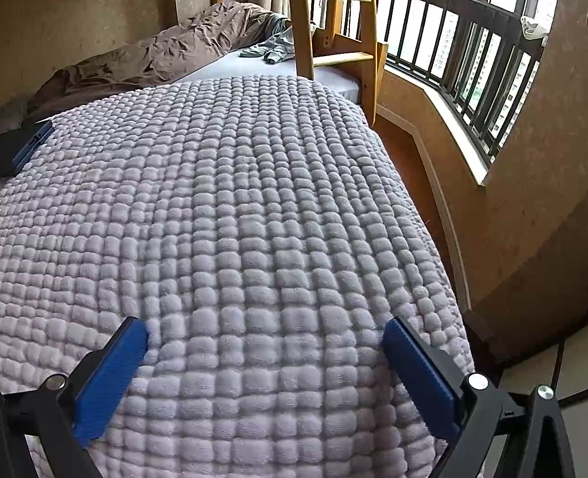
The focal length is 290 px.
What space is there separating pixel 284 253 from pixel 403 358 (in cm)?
6.8

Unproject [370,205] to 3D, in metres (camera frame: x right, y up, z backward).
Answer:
(0.041, 0.018, -0.151)

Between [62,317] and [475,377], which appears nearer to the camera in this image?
[475,377]

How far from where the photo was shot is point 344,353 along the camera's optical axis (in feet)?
0.343

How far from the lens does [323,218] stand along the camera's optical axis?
14.4 cm

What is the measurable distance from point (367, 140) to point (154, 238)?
149 mm

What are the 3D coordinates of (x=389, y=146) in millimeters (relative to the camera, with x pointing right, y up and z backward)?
(562, 535, -1558)

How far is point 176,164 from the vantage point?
0.162 metres

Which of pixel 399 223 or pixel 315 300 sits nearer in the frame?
pixel 315 300

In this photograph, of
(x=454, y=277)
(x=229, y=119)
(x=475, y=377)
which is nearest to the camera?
(x=475, y=377)

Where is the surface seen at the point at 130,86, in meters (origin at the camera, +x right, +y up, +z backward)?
(-0.697, 0.678, -0.990)

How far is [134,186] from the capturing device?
0.149m

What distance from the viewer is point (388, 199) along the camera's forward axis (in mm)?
154

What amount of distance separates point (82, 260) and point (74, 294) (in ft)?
0.065

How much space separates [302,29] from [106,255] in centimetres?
97.4

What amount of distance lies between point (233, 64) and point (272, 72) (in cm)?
23.6

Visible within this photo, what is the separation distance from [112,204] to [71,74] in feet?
5.356

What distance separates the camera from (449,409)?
6.1 centimetres

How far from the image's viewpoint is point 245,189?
0.498ft

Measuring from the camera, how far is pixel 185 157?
0.541 feet

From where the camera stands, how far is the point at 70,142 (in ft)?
0.583

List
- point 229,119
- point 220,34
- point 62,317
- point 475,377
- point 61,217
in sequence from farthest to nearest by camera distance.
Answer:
1. point 220,34
2. point 229,119
3. point 61,217
4. point 62,317
5. point 475,377

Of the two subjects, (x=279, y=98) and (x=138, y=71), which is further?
(x=138, y=71)
